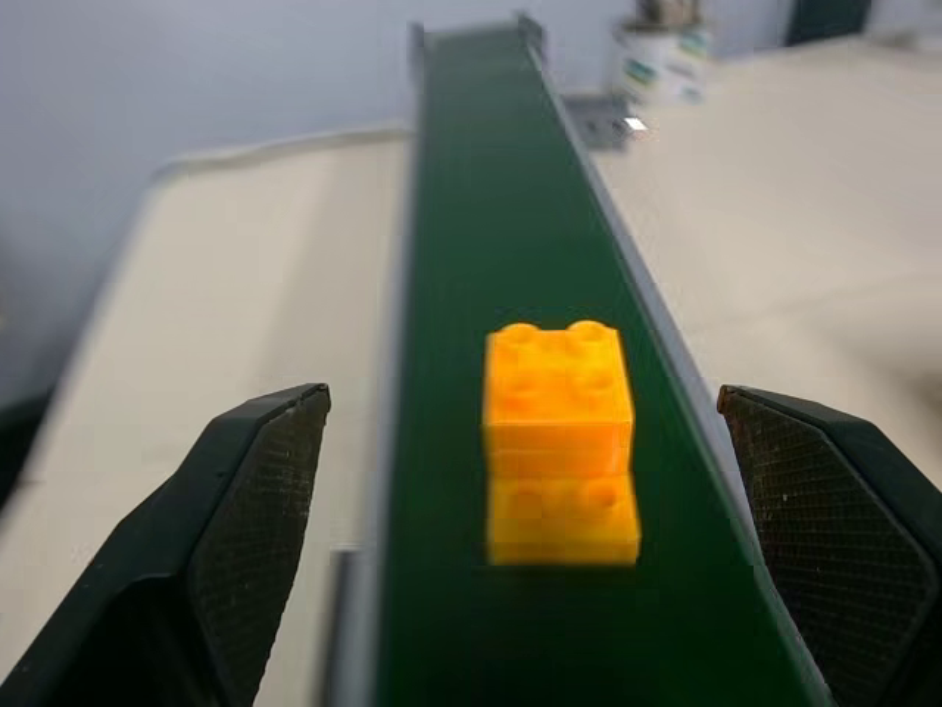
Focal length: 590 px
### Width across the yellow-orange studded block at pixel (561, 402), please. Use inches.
Approximately 1.1 inches.

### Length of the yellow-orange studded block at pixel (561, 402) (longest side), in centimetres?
I'd guess 4.7 centimetres.

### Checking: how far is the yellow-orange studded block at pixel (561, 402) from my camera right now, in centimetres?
Roughly 10.6 centimetres from the viewpoint.

